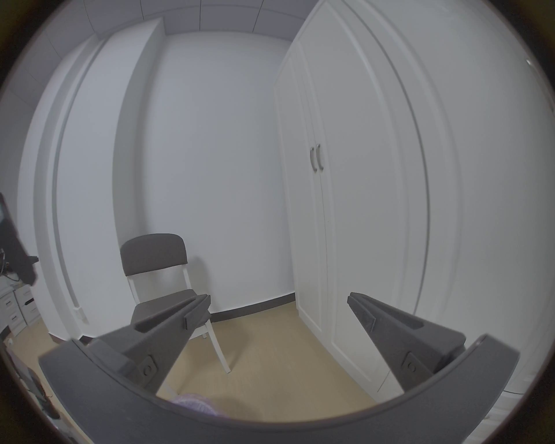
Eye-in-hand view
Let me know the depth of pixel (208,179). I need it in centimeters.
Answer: Pixel (208,179) lies at roughly 98.1 cm from the camera.
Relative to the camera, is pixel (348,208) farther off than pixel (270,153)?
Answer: No.
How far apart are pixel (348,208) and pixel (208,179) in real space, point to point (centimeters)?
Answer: Between pixel (348,208) and pixel (208,179), the distance is 92.2 cm.
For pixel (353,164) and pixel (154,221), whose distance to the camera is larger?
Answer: For pixel (353,164) versus pixel (154,221), the deeper object is pixel (154,221).
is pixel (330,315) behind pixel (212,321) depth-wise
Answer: No.
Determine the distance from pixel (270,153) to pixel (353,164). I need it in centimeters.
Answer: The distance of pixel (270,153) from pixel (353,164) is about 84.1 cm.
